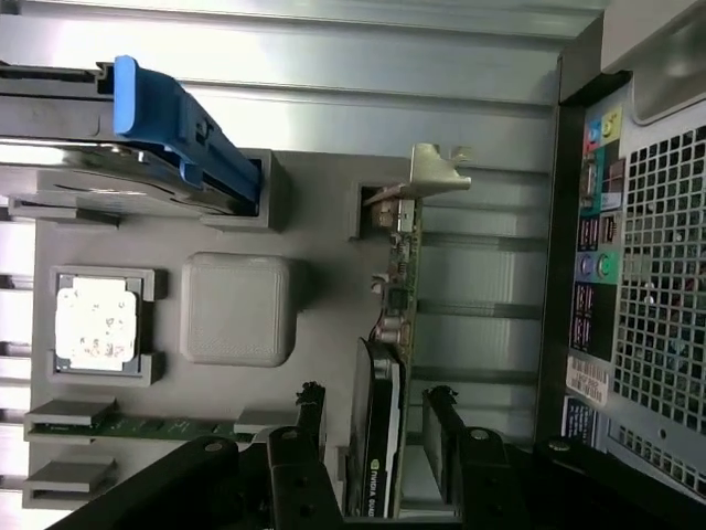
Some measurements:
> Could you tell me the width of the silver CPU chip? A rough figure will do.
Approximately 4 cm.
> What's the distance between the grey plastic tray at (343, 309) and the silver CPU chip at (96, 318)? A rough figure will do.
14 cm or so.
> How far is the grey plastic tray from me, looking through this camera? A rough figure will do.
The camera is 26 cm from the grey plastic tray.
